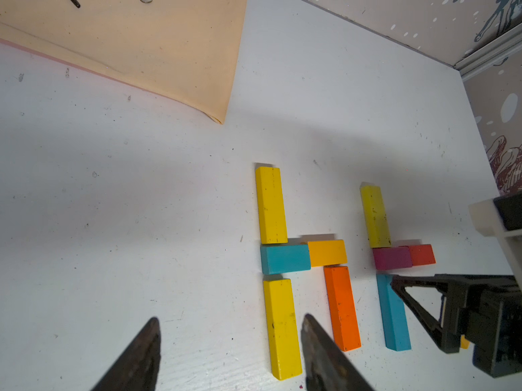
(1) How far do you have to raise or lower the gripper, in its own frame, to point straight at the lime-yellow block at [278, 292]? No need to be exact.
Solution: Down 115 mm
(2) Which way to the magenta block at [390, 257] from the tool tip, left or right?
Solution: Right
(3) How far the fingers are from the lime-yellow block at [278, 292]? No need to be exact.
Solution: 174 mm
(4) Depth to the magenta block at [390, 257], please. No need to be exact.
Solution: 328 mm
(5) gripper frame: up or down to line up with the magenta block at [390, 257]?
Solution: Down
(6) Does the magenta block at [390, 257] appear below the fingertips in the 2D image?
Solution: No
